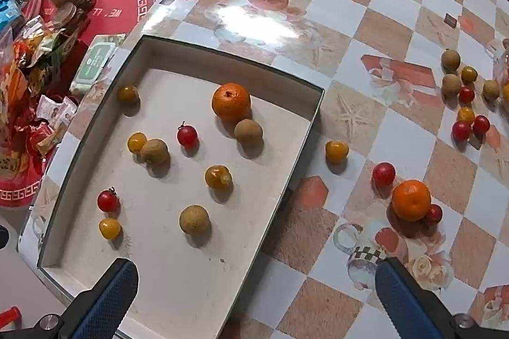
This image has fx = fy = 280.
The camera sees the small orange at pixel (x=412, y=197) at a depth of 22 cm.
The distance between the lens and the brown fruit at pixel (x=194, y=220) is 24 cm.
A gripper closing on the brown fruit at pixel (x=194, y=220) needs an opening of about 3 cm.
